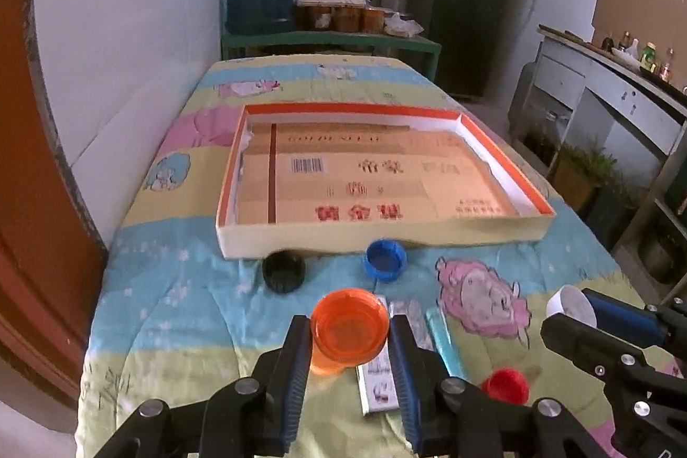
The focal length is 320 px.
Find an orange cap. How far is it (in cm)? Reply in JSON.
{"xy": [350, 330], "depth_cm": 12.2}
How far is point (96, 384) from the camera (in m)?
0.142
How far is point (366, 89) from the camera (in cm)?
53.8
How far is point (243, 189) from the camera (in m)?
0.290
